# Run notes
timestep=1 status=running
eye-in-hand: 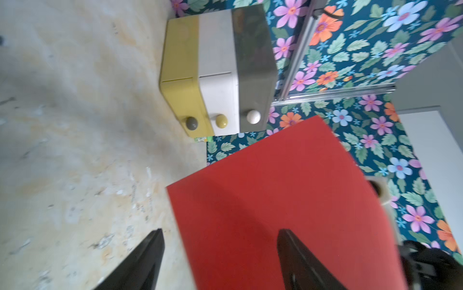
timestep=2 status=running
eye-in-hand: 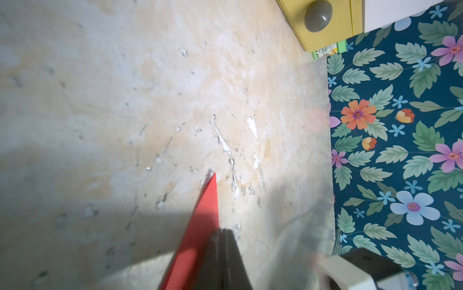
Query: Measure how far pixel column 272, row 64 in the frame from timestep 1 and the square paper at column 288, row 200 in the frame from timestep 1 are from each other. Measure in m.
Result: 0.251 m
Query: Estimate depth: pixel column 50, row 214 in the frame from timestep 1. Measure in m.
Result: 0.116 m
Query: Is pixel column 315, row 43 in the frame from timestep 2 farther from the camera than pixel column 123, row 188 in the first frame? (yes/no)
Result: yes
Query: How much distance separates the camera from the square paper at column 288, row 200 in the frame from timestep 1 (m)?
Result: 0.113 m
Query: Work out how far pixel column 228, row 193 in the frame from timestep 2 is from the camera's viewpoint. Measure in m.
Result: 0.112 m
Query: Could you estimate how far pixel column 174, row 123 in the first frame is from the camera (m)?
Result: 0.357 m
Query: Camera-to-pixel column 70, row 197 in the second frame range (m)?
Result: 0.052 m
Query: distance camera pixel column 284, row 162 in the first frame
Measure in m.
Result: 0.129 m
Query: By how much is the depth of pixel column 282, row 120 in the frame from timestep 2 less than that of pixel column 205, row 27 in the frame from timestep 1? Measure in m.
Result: 0.150 m
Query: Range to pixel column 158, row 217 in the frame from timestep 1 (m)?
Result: 0.261 m
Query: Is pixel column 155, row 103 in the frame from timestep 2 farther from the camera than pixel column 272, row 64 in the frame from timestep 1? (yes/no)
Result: no
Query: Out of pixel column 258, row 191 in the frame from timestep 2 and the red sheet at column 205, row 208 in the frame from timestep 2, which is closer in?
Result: the red sheet at column 205, row 208 in the frame from timestep 2
